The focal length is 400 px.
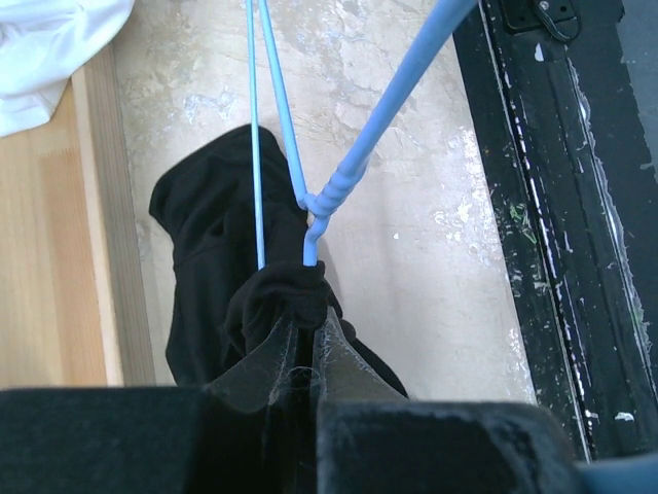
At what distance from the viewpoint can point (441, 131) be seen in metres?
0.40

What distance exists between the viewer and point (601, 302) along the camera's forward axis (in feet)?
1.21

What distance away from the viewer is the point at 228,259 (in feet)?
1.14

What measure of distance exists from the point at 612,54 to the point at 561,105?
6.8cm

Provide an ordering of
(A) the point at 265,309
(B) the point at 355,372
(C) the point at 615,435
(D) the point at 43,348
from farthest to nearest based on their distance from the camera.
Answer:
(D) the point at 43,348, (C) the point at 615,435, (A) the point at 265,309, (B) the point at 355,372

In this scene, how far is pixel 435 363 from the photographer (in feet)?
1.24

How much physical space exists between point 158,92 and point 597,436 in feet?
1.81

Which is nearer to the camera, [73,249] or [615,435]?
[615,435]

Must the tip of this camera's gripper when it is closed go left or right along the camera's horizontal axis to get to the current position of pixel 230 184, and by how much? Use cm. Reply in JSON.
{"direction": "left", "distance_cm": 9.1}

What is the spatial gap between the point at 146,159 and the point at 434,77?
12.34 inches

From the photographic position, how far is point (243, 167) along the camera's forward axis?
0.39 meters

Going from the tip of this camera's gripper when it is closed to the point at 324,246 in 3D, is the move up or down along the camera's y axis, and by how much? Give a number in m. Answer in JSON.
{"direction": "up", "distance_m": 0.029}

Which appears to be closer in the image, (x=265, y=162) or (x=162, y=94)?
(x=265, y=162)

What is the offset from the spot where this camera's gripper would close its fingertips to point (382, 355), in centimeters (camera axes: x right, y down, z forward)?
(5.5, 7.6, 23.5)

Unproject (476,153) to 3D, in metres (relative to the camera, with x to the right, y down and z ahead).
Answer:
(0.141, -0.095, 0.394)

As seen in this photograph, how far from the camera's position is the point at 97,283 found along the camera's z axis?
0.36m

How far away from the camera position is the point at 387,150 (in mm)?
403

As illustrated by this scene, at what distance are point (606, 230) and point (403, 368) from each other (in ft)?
0.76

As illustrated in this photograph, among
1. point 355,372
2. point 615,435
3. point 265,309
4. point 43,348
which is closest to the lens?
point 355,372

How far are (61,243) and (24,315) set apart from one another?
0.08 metres

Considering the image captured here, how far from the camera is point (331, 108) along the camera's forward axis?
0.41 m

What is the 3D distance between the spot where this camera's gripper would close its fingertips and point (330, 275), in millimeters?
248

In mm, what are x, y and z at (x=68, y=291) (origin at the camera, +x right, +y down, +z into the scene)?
(-276, 43, 411)

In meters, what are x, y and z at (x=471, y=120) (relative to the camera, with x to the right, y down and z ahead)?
(0.137, -0.129, 0.397)

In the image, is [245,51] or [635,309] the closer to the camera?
[635,309]

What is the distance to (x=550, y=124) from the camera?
387mm

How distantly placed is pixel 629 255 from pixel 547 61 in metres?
0.20
